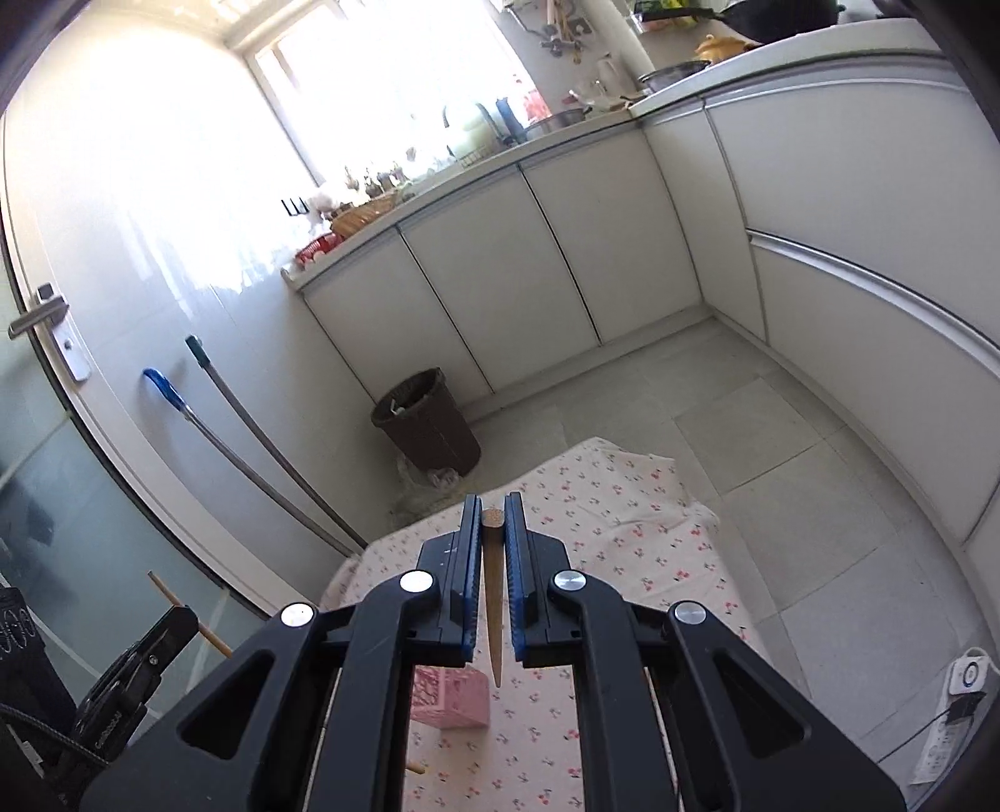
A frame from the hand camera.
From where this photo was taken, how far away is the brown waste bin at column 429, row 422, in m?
~1.067m.
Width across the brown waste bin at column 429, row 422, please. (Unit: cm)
~22.2cm.
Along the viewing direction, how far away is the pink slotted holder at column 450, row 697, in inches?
~11.6in.
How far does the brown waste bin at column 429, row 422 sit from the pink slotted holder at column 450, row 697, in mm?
~823mm.
